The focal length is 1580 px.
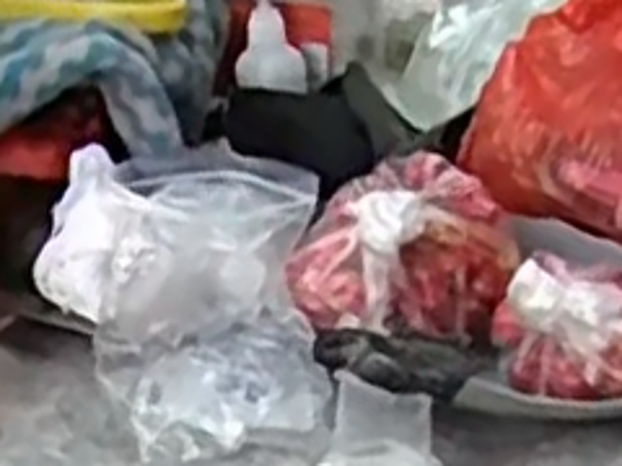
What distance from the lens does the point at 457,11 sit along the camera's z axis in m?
0.760

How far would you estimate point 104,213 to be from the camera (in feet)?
1.835

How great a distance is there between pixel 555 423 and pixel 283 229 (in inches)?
4.79

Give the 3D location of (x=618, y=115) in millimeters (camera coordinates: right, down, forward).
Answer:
(118, -45, 616)

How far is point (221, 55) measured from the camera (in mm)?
725

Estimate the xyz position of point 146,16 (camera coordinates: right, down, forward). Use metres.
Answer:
(-0.068, -0.090, 0.660)

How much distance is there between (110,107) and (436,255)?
14.9cm

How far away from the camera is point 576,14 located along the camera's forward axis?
580 mm

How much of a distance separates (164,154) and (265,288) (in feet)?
0.285

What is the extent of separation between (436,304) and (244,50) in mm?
196

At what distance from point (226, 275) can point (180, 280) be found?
1.7cm

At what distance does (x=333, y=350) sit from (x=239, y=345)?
6.8cm

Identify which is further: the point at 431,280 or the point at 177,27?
the point at 177,27

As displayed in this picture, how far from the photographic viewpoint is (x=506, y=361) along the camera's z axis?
577 mm

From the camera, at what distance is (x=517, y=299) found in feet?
1.819

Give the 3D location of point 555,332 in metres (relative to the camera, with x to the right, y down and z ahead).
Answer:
(0.085, 0.035, 0.552)

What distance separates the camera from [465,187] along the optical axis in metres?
0.582

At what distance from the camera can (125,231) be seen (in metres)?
0.564

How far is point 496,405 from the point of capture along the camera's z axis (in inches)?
21.18
